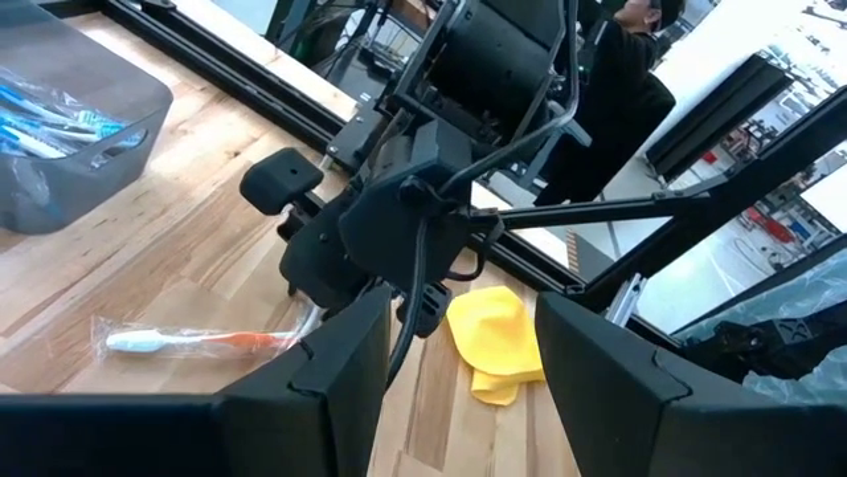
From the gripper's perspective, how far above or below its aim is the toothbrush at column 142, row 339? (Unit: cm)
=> down: 10.8
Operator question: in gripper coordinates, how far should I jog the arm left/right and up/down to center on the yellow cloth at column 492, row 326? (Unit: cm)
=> right: 6.1 / down: 18.9
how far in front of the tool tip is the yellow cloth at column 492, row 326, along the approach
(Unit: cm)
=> 31.0
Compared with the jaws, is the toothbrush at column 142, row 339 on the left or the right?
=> left
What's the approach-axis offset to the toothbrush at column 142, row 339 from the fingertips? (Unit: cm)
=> 15.5
